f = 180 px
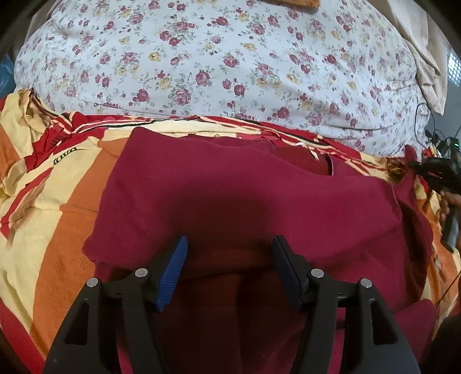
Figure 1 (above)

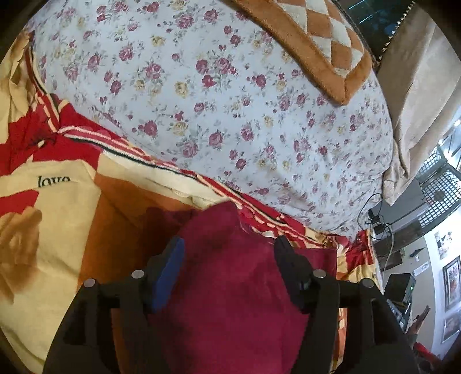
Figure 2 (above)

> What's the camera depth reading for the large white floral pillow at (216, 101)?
269 mm
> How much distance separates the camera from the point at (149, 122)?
246 mm
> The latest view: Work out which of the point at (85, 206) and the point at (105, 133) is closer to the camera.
The point at (85, 206)
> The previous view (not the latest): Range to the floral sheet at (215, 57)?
248 mm
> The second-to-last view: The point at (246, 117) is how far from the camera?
306 mm
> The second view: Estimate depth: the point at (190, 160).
303 mm
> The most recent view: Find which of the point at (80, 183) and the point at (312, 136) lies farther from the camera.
The point at (312, 136)
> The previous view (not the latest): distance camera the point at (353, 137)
334 mm
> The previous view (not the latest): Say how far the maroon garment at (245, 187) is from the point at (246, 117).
214 mm
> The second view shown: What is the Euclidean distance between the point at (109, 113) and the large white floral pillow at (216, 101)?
180 mm
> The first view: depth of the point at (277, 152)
202 mm
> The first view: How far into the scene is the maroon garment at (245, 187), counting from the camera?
141 mm
